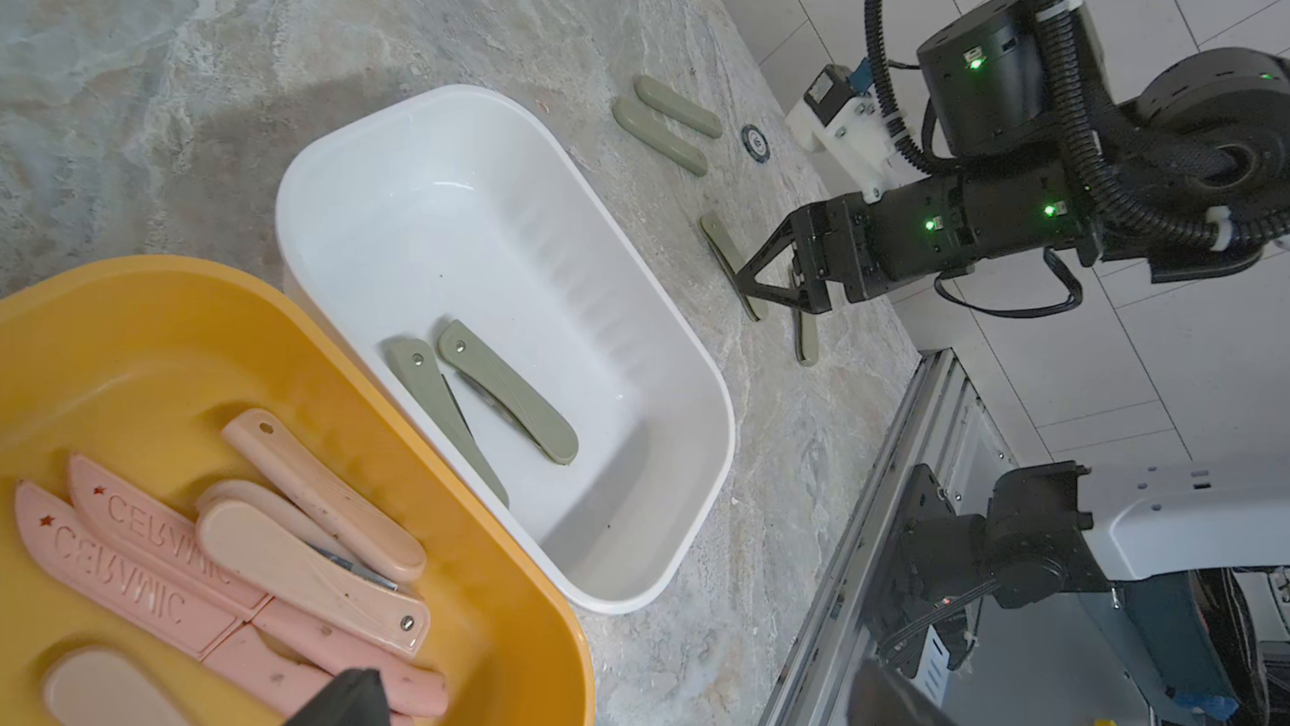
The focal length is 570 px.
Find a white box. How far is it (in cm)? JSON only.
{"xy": [712, 392], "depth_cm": 33.9}
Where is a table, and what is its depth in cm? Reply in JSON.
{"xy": [577, 38], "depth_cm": 44.9}
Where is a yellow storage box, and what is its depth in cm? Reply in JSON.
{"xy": [535, 622], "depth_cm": 24.7}
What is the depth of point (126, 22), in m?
0.261
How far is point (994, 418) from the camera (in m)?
0.713
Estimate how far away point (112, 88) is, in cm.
25.0
